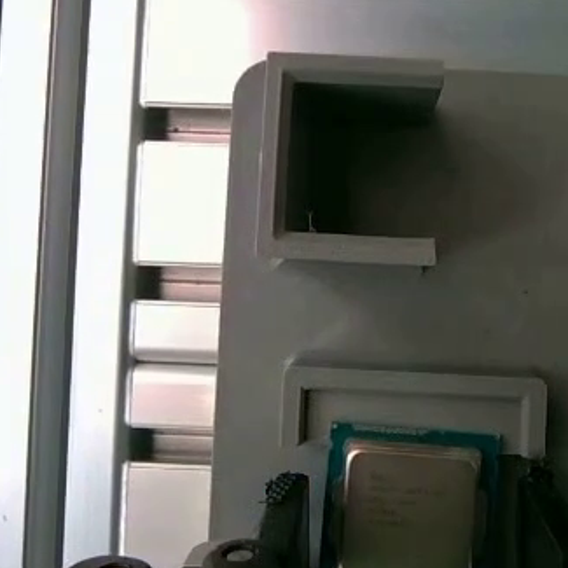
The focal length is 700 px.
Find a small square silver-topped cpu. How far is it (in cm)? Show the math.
Pixel: (411, 495)
Edges: (341, 513), (477, 523)
Size in the image = √((477 − 341)² + (523 − 513)²) = 136 px
Actual size ≈ 2.9 cm
Distance = focal length × actual size ÷ size in the image = 700 × 2.9 ÷ 136 = 14.9 cm
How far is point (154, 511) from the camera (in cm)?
17.1
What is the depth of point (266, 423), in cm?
16.3
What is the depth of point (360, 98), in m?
0.143
